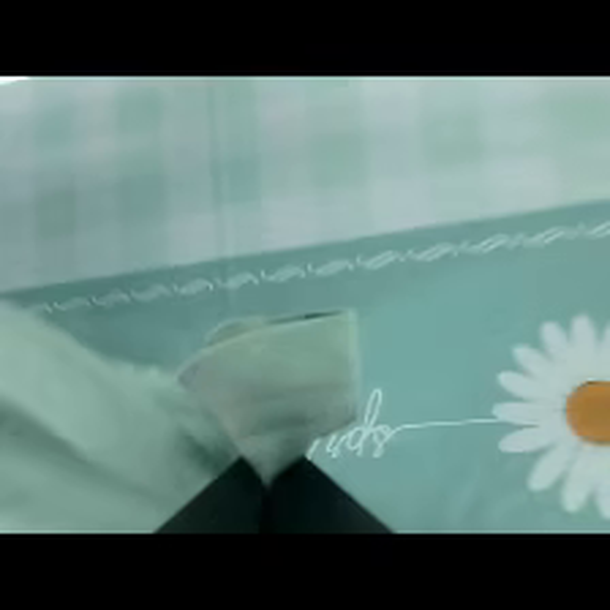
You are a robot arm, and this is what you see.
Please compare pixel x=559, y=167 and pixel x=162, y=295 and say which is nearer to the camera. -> pixel x=559, y=167
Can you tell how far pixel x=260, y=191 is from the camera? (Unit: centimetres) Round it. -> 46 centimetres
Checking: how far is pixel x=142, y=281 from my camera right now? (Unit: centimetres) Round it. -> 48 centimetres
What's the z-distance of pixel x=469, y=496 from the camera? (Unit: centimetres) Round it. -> 38 centimetres
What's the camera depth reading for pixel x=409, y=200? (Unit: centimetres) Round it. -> 43 centimetres
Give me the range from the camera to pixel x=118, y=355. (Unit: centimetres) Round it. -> 48 centimetres
